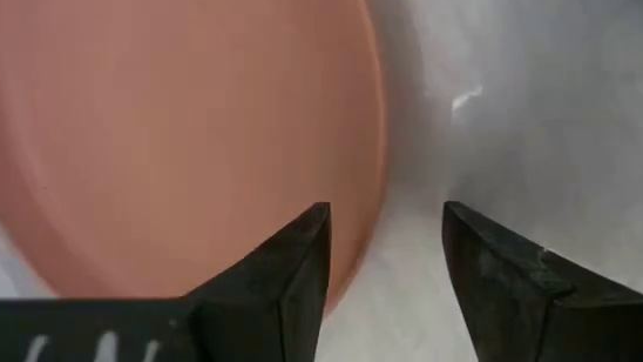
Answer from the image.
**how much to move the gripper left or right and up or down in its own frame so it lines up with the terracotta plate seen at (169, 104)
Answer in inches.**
Left: 3.2 in, up: 1.0 in.

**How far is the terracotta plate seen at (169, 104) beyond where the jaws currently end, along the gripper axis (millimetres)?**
41 mm.

